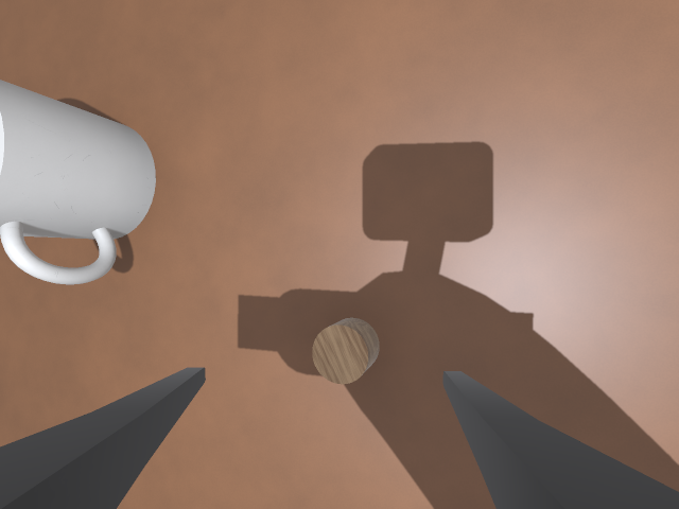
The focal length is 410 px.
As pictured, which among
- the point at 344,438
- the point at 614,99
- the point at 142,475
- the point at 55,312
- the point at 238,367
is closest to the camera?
the point at 614,99

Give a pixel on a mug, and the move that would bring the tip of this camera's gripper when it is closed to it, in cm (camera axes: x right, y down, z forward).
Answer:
(68, 180), offset (-14.8, -8.7, 8.1)

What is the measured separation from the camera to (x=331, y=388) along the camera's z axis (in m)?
0.25

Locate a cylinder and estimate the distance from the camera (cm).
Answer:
(345,350), 22.4 cm

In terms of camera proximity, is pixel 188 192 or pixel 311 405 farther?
pixel 188 192

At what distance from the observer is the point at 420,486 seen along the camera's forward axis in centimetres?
23.7

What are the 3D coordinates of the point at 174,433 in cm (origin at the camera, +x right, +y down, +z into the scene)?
(-11.6, 12.6, 29.1)

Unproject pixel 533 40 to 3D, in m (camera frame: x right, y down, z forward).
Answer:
(0.102, -0.113, 0.219)

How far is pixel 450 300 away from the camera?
0.23 m

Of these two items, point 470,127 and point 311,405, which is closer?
point 470,127

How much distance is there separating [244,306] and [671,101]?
258mm

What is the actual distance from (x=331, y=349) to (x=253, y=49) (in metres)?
0.20

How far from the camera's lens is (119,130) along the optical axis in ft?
0.92

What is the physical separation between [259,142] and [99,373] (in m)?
0.21

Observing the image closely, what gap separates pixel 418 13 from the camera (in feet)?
0.78

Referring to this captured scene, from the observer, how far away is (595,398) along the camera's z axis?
21.0 centimetres

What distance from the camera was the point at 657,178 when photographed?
0.20 metres

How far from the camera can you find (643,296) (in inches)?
8.00

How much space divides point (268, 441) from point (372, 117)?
214 mm
